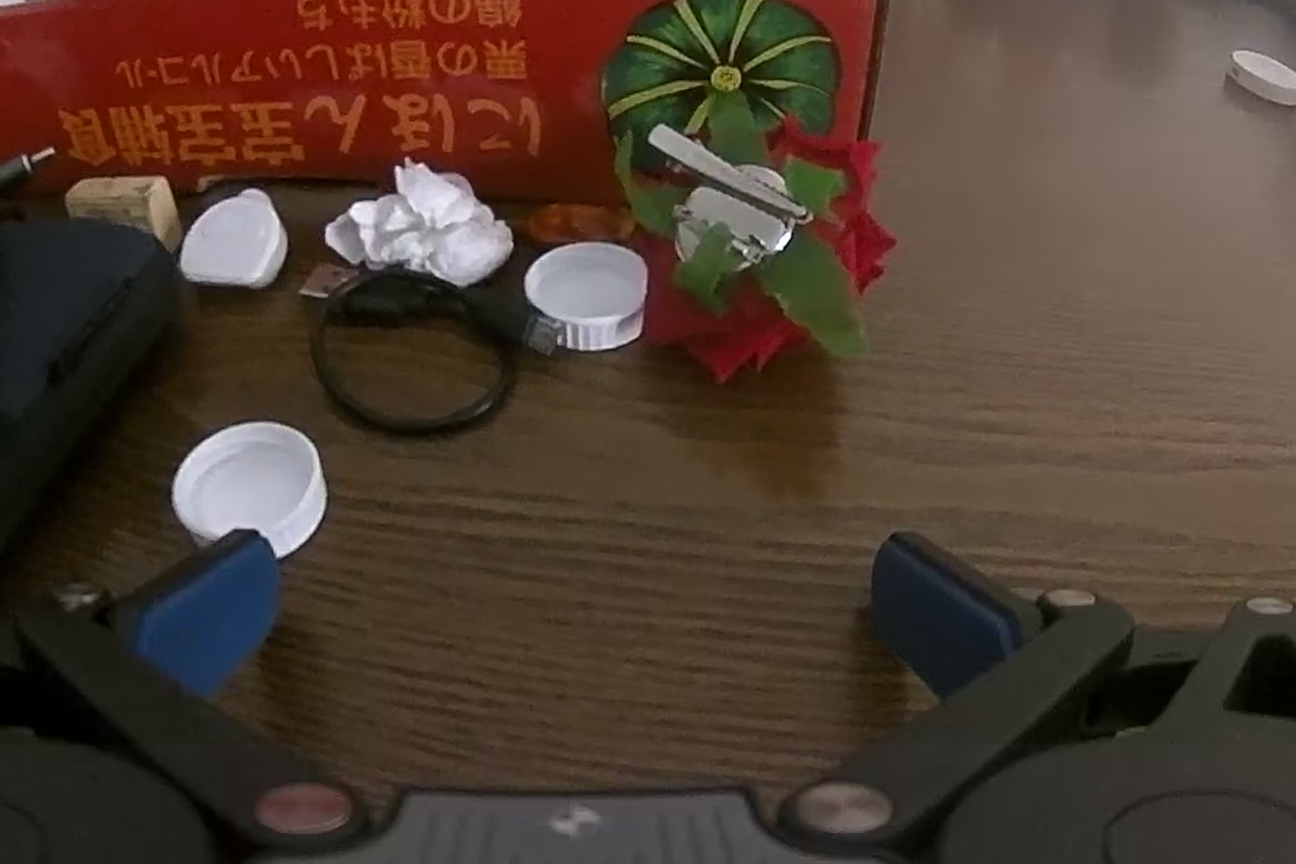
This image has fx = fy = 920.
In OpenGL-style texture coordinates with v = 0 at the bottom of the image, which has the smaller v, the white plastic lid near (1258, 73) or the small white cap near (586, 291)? the small white cap
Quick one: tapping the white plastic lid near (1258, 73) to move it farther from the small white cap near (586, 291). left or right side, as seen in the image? left
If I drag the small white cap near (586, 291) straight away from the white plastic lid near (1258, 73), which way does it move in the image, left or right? left
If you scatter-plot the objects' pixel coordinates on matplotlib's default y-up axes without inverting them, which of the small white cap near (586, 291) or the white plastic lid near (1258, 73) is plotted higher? the small white cap
